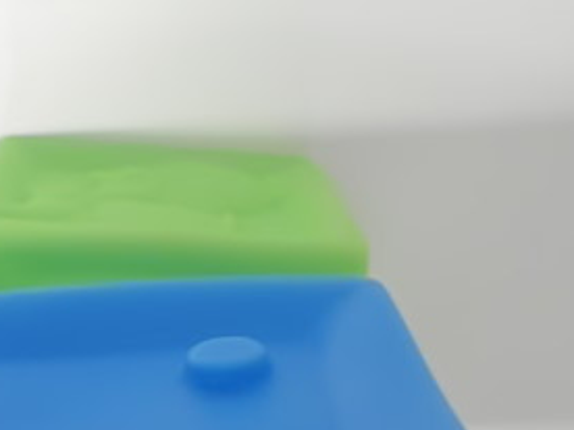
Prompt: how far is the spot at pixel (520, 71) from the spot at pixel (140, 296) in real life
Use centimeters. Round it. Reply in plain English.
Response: The spot at pixel (140, 296) and the spot at pixel (520, 71) are 10 cm apart.

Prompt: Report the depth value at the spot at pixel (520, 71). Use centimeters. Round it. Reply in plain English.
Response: Looking through the camera, the spot at pixel (520, 71) is about 18 cm away.

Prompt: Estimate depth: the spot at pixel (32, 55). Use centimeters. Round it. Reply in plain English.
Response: The spot at pixel (32, 55) is at a depth of 17 cm.

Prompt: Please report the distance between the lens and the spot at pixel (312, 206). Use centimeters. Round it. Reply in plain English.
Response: From where the picture was taken, the spot at pixel (312, 206) is about 16 cm away.

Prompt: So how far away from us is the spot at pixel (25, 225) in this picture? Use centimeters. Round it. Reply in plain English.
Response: The camera sees the spot at pixel (25, 225) at a depth of 13 cm.

